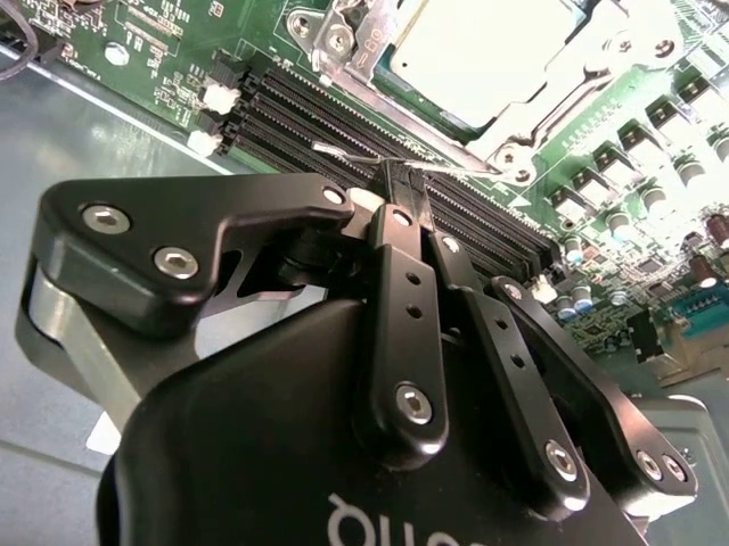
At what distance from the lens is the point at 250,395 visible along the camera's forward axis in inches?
2.56

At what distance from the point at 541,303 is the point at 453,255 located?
0.295 feet

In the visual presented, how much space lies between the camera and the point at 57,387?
11.5 cm

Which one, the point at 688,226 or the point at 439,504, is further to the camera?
the point at 688,226

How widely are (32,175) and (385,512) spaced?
14.9 centimetres

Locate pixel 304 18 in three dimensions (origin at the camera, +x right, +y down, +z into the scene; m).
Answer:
(-0.018, -0.081, 0.143)

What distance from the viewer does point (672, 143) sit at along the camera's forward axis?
15.4 centimetres

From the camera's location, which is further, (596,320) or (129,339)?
(596,320)

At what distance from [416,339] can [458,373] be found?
1.7cm

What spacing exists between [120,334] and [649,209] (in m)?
0.176

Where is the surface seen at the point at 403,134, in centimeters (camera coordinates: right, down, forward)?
(1.5, -5.1, 16.7)

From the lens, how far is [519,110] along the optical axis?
0.486 ft

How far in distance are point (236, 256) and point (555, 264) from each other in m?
0.138

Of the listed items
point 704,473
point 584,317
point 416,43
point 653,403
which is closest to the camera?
point 416,43

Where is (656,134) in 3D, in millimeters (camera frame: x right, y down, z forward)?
(100, -47, 152)

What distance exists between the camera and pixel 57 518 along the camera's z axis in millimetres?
102

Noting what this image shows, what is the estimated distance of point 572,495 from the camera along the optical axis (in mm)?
70

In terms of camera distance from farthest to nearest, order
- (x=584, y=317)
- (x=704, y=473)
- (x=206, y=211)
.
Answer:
(x=584, y=317) → (x=704, y=473) → (x=206, y=211)

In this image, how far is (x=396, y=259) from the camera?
0.102 meters

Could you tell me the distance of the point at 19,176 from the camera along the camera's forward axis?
0.139 m

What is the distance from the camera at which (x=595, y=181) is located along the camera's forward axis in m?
0.163

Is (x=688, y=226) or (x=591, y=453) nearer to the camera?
(x=591, y=453)

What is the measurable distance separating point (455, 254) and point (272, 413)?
81 mm
